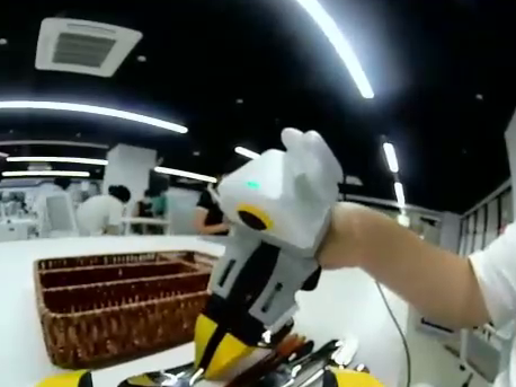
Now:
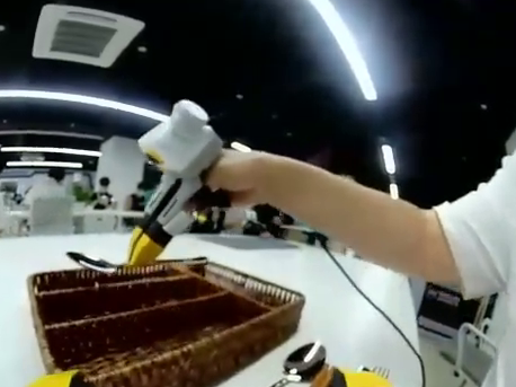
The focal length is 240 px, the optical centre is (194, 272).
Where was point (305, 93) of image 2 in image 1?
[306, 95]
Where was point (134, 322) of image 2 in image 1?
moved
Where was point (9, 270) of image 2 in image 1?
[18, 269]
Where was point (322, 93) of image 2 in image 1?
[323, 95]
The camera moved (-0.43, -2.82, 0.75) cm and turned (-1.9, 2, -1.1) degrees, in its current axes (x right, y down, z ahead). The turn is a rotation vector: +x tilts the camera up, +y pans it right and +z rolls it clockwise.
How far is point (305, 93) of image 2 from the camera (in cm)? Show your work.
In image 1: (306, 95)
Lens distortion: too large to triangulate
Estimated depth ≈ 199.7 cm
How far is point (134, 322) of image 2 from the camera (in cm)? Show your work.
In image 1: it moved, so can't triangulate
Estimated depth ≈ 24.6 cm
